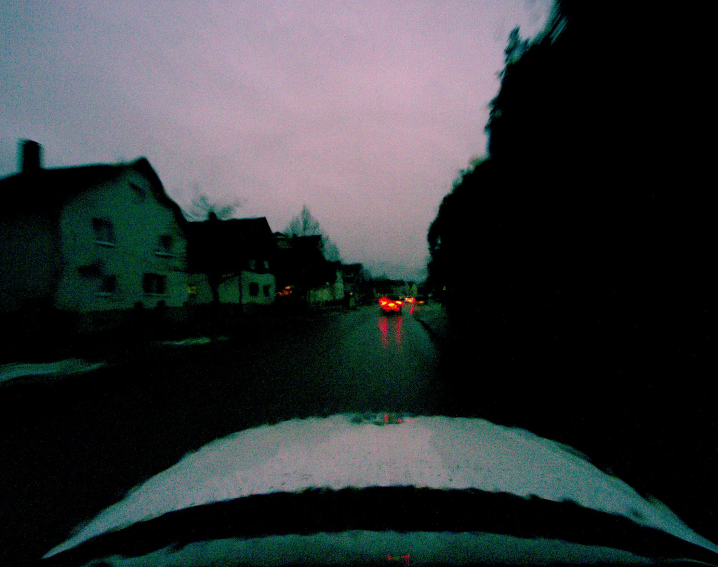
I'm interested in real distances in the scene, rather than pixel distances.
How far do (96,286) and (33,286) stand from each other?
90.2 inches

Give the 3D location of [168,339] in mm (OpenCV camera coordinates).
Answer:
(-7256, 2150, 12367)

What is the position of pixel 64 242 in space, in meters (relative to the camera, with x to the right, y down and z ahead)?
(-13.89, -1.86, 15.68)

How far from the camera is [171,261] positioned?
879 inches

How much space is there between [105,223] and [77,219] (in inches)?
65.1

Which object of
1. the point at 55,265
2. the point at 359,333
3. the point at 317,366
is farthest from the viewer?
the point at 55,265

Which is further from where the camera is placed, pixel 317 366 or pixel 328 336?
pixel 328 336

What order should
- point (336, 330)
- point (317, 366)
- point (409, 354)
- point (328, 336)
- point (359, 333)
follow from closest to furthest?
point (317, 366), point (409, 354), point (328, 336), point (359, 333), point (336, 330)

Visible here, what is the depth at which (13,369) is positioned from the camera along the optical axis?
6517 millimetres

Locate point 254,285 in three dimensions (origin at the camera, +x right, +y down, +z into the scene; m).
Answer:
(-11.30, 0.33, 34.75)

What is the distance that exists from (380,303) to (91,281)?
725 inches

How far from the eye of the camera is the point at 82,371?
6677mm

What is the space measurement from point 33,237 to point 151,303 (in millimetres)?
6167

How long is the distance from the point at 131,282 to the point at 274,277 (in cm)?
2021

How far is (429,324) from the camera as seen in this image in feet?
49.3

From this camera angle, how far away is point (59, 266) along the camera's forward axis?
15.5 meters

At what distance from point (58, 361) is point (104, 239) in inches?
536

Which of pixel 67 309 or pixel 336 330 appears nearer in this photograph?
pixel 336 330

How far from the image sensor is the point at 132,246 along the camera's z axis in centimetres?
1933

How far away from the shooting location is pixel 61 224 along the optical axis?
15614 mm

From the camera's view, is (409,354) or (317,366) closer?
(317,366)

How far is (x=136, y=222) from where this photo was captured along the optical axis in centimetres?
1967

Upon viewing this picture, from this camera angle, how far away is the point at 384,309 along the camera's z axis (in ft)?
87.1
